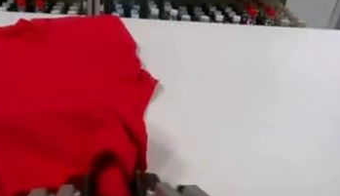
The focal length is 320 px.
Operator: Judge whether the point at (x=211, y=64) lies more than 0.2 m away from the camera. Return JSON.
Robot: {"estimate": true}
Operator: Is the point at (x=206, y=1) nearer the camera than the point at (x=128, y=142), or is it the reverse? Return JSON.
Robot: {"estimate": "point at (x=128, y=142)"}
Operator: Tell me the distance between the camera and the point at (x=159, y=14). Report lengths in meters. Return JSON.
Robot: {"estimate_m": 1.47}
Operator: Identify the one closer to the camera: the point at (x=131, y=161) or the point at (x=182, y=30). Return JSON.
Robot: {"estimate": "point at (x=131, y=161)"}
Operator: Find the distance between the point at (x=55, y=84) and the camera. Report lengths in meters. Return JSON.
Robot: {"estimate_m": 0.34}
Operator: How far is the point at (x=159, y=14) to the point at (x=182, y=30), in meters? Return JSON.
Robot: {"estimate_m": 0.95}
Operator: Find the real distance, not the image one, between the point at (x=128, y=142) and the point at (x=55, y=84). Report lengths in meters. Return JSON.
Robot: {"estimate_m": 0.14}
